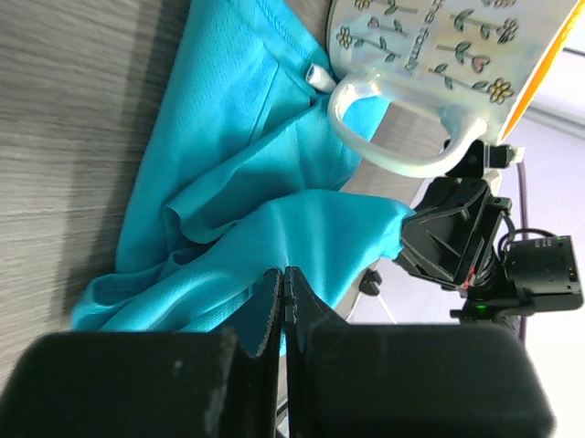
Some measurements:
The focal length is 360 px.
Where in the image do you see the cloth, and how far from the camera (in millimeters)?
[228, 137], 186 millimeters
